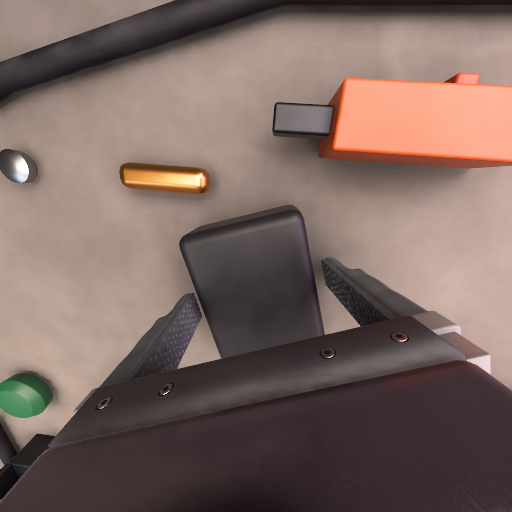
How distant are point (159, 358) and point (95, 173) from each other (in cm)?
16.4

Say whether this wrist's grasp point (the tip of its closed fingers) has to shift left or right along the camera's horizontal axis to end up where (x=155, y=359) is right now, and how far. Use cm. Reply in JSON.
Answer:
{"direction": "left", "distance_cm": 5.6}

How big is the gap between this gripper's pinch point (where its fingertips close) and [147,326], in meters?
0.137

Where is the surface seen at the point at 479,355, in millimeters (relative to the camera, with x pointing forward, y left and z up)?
(61, -64, -29)

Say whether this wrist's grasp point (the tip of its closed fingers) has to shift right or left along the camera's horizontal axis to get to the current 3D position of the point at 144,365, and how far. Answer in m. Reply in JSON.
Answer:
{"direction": "left", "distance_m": 0.057}

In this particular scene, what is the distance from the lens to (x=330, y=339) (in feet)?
0.222

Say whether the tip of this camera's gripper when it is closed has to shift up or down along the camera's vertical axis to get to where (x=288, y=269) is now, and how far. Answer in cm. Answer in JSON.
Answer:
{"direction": "up", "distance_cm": 1.9}

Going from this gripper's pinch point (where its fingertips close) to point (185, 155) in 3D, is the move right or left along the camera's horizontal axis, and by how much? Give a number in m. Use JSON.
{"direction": "left", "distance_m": 0.059}

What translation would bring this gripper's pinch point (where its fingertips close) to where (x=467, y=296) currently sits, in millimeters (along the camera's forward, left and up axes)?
(5, -183, -7)

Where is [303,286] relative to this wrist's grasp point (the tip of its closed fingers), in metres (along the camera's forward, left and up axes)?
(-0.034, -0.030, 0.007)

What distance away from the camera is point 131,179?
0.524 ft

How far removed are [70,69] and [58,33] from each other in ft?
0.097

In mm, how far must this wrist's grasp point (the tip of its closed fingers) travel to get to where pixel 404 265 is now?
126

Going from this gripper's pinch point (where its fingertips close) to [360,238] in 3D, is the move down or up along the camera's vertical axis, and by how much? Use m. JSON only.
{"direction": "up", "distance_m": 0.043}

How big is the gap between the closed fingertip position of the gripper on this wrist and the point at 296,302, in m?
0.040

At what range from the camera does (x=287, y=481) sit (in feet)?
0.119

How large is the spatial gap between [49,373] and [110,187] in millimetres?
259

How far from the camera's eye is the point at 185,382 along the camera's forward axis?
0.066 metres

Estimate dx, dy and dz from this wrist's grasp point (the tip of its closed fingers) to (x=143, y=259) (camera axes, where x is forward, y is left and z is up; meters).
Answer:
(0.020, 0.110, 0.025)

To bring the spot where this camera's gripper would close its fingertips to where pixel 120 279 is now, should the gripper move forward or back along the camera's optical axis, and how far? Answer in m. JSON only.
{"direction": "forward", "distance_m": 0.029}
